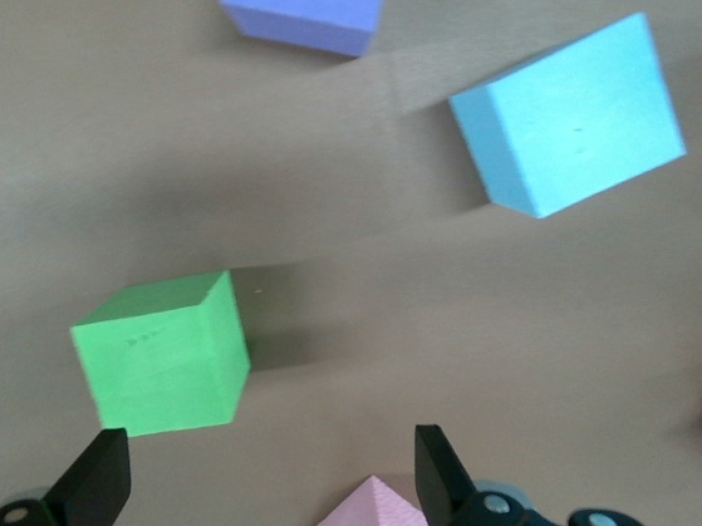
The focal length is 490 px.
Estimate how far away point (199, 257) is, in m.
0.270
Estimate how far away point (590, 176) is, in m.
0.198
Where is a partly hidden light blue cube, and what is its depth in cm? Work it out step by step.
Pixel: (568, 124)
Endpoints: (545, 56), (604, 189)
Apparent size = sqrt((604 - 545)^2 + (189 - 56)^2) = 145 px
True size: about 5.9 cm
Distance from the camera = focal length * true size / apparent size = 490 * 5.9 / 145 = 19.9 cm
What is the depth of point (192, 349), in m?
0.223
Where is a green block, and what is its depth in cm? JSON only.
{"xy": [163, 355], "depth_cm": 22.5}
